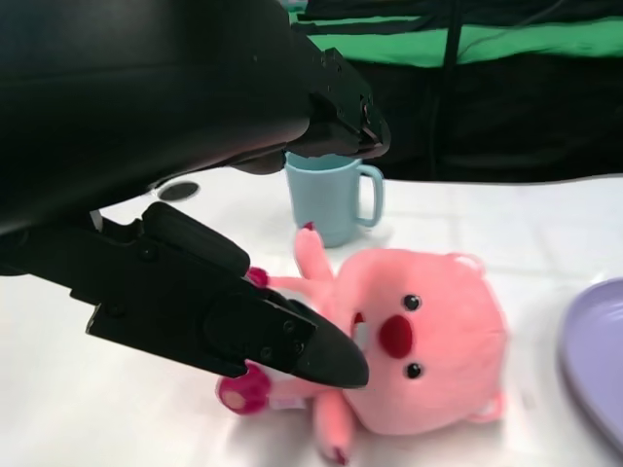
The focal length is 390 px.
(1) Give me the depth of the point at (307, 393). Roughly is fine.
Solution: Approx. 0.24 meters.
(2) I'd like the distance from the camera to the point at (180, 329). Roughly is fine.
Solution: Approx. 0.09 meters.
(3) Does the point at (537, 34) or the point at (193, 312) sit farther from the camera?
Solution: The point at (537, 34).
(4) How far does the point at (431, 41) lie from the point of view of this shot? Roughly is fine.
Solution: Approx. 0.74 meters.
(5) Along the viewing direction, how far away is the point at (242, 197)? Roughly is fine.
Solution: Approx. 0.54 meters.
